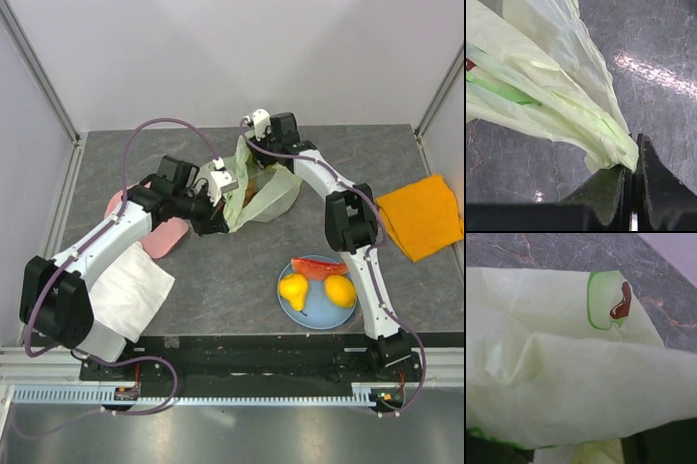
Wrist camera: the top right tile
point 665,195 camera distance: 85 millimetres
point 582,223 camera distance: 36 millimetres
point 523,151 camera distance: 302 millimetres
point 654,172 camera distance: 103 millimetres
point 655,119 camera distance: 308 millimetres
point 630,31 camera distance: 306 millimetres
